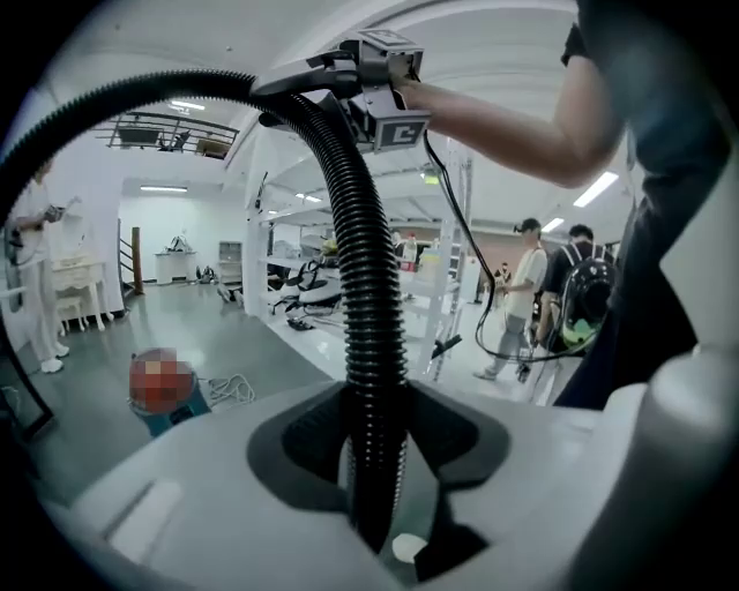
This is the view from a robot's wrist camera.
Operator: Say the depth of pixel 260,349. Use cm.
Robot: 132.0 cm, roughly.
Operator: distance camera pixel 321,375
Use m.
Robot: 1.139 m, roughly.
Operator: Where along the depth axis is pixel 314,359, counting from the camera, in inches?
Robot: 62.5 in, roughly.
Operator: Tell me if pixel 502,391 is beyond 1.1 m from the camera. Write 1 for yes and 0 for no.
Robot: 1
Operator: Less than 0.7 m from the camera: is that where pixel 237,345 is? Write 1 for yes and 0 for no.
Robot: 0
